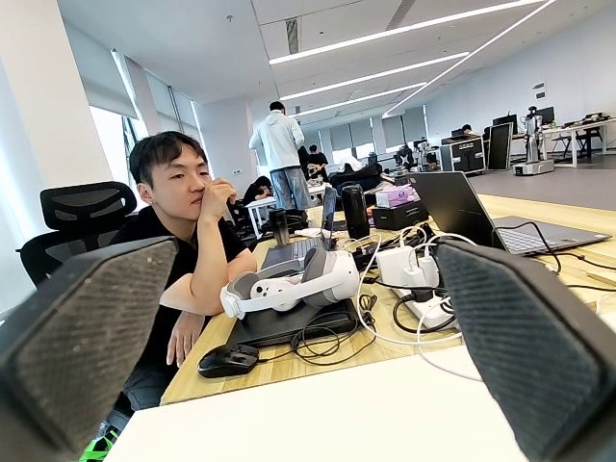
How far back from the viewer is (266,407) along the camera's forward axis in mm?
391

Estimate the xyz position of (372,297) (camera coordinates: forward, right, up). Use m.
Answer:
(0.627, 0.143, -0.128)

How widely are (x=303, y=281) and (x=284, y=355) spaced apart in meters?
0.138

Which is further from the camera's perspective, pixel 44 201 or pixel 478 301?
pixel 44 201

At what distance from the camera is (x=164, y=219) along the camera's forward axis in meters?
0.799

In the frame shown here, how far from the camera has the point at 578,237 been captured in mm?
694

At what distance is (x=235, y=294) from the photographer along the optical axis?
59.0cm

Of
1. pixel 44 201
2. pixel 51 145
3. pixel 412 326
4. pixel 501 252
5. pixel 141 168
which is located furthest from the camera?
pixel 51 145

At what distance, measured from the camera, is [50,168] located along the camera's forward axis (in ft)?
3.803

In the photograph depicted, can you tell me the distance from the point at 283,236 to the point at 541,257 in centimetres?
93.5

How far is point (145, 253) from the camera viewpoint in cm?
8.0

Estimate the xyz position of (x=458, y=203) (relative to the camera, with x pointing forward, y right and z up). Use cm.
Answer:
(75.0, 39.3, 9.0)

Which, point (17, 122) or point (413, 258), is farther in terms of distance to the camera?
point (17, 122)

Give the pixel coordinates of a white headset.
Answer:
[290, 283]

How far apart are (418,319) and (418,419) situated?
8.35 inches

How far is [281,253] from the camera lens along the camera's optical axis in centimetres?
119.8

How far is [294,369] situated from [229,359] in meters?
0.112

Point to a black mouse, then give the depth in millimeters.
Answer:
[229,361], 488 millimeters

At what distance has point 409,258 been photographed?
0.581 meters
